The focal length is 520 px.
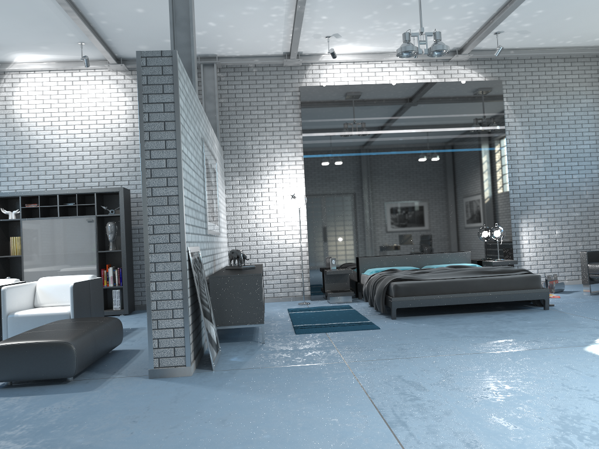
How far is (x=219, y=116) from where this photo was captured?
8.51 meters

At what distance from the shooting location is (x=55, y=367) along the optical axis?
3830mm

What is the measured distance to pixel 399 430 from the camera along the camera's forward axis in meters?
2.61

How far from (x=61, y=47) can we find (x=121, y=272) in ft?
11.2

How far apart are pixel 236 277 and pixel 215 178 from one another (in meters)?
2.01

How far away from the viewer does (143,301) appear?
8.32 metres

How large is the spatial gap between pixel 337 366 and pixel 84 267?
5.12m

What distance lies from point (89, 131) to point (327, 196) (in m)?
3.97

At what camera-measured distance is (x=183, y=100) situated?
429 cm

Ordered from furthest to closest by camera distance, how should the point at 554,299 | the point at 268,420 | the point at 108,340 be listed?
the point at 554,299, the point at 108,340, the point at 268,420

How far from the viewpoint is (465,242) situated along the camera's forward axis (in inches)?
337

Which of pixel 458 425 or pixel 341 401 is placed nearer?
pixel 458 425

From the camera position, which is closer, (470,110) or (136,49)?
(136,49)

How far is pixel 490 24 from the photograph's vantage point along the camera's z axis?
7451mm

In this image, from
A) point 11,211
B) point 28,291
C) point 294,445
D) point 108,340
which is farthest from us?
point 11,211

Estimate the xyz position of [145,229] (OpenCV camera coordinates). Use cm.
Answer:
(-117, 4, 394)

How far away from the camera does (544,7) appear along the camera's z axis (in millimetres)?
7118

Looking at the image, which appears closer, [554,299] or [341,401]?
[341,401]

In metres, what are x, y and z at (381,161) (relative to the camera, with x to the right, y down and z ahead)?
(1.35, -1.03, 8.51)

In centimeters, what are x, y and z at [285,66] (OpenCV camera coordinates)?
(-23, -263, 861)

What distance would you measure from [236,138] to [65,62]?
114 inches

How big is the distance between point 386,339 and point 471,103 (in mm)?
5249

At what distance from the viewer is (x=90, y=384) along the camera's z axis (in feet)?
12.5
